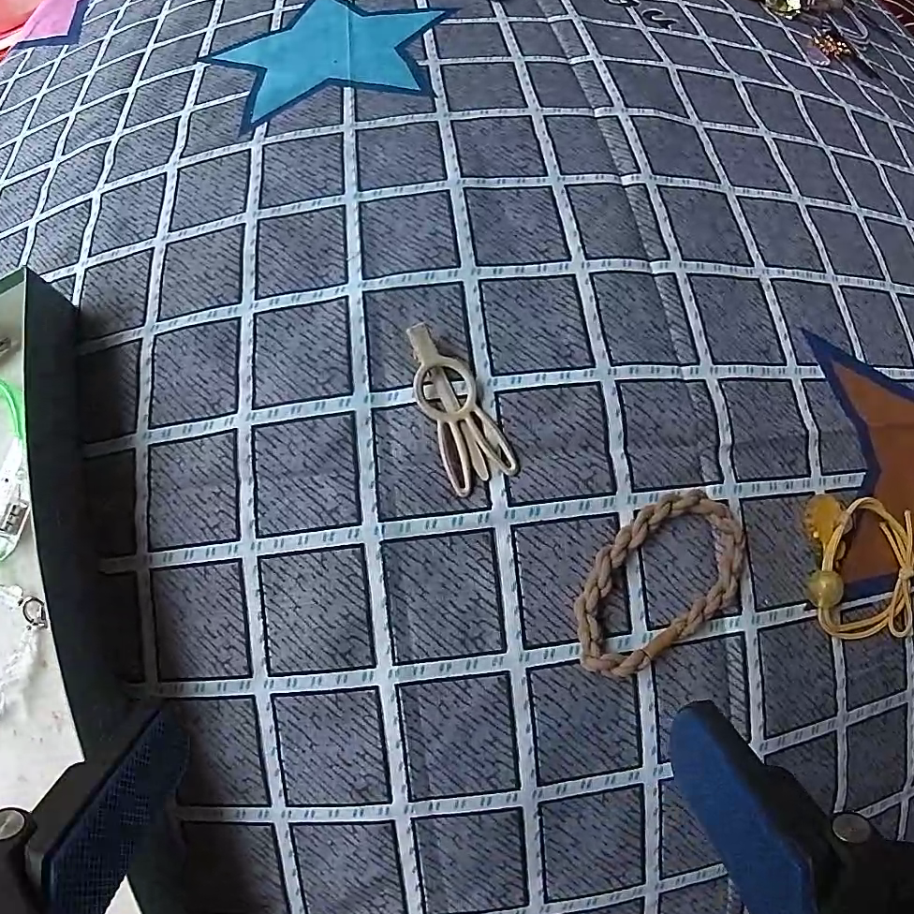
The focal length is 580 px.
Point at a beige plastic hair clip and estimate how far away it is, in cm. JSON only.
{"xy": [457, 417], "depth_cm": 17.5}
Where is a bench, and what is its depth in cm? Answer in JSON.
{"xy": [513, 224], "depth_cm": 18.8}
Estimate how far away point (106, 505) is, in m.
0.181
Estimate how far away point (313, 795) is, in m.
0.167
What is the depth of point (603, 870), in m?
0.160
